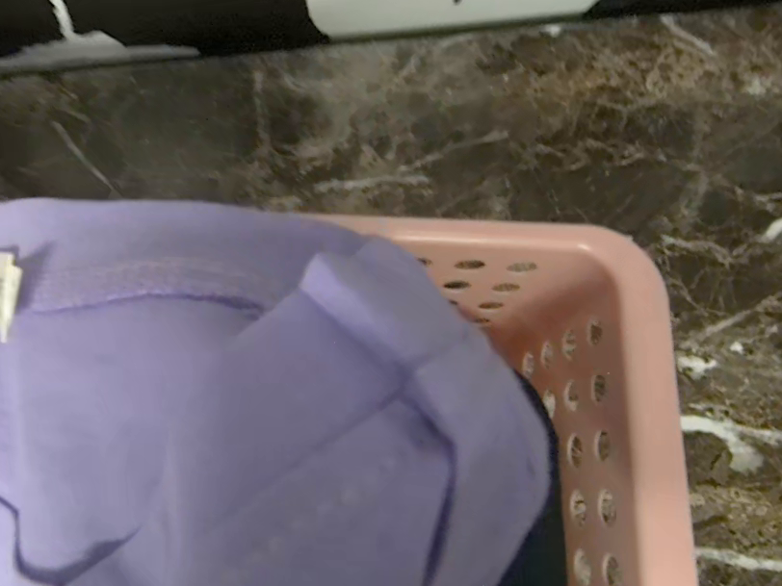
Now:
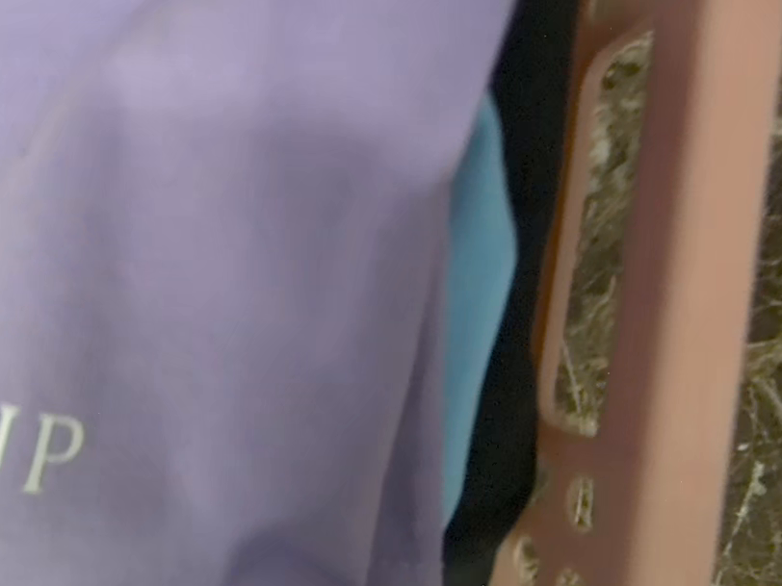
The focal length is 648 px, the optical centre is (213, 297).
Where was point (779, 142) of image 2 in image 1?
[734, 570]
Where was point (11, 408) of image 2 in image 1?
out of view
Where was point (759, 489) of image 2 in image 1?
out of view
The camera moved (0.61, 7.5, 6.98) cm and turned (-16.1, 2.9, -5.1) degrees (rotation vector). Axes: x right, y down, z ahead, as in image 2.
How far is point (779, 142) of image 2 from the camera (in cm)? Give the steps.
In image 1: (734, 570)
Lens distortion: small, but non-square pixels can throw off triangulation
Depth ≈ 17.6 cm
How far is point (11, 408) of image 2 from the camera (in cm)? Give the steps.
In image 1: out of view, so can't triangulate
Depth ≈ 10.1 cm
